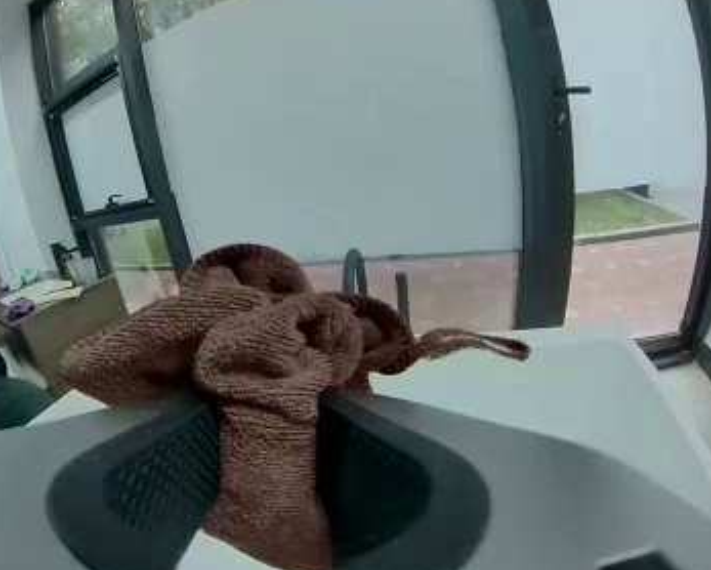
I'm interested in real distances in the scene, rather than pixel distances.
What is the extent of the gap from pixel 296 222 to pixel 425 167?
1.827 ft

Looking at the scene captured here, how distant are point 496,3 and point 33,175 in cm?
246.5

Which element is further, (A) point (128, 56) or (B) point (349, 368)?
(A) point (128, 56)

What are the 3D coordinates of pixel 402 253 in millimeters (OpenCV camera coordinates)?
(187, -122, 1238)

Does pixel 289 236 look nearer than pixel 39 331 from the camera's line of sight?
No

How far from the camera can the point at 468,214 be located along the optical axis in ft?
3.70

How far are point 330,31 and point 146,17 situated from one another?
946 millimetres

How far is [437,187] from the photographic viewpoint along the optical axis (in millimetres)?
1104

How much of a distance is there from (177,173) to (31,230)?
3.562 ft

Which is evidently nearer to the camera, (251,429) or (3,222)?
(251,429)

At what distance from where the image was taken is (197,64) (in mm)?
991

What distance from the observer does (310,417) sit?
93mm

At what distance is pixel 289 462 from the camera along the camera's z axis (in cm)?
9.2

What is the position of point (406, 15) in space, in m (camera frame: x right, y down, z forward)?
(0.227, -0.898, 0.843)

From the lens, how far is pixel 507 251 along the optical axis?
116.4 centimetres

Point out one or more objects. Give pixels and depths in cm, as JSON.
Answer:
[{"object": "bunched brown cloth", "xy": [244, 349], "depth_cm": 8.4}]

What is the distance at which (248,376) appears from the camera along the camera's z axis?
0.09 m

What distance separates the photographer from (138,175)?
1.25 m
